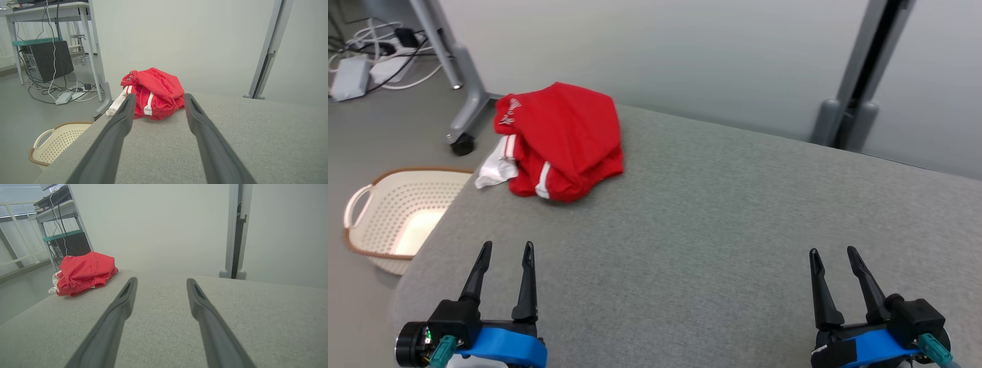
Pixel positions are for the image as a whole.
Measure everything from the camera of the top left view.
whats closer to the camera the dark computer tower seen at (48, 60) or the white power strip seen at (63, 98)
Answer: The white power strip
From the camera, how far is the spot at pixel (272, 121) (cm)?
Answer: 31.8 centimetres
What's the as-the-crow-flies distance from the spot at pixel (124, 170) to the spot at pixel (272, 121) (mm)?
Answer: 373 millimetres
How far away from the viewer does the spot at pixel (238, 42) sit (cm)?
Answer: 64.9 centimetres
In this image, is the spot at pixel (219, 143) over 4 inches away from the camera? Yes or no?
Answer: No
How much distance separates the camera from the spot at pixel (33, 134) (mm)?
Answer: 769 millimetres
